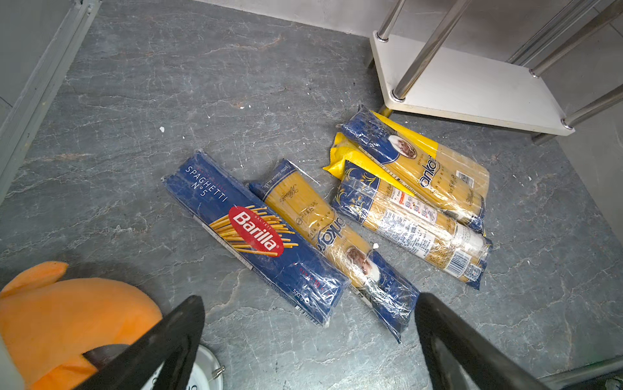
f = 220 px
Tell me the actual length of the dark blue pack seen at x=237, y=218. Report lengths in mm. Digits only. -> 257
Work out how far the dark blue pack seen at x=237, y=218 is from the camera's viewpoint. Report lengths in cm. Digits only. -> 27
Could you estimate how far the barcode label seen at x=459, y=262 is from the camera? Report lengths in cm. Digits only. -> 34
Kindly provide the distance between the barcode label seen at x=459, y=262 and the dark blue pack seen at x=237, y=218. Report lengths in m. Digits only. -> 0.34
